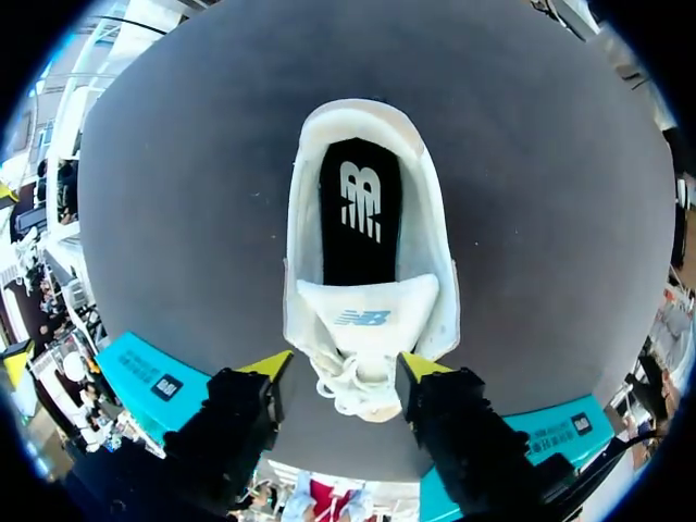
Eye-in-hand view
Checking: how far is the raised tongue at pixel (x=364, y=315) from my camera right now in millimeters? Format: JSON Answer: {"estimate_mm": 120}
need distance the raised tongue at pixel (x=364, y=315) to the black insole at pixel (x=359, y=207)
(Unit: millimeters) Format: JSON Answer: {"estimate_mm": 80}
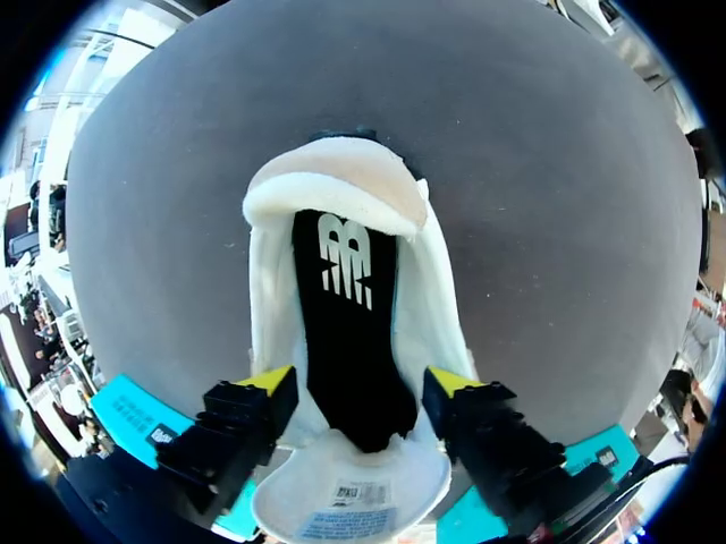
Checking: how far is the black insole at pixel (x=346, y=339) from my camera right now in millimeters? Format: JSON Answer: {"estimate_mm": 151}
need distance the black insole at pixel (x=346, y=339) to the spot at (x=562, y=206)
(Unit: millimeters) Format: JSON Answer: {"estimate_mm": 204}
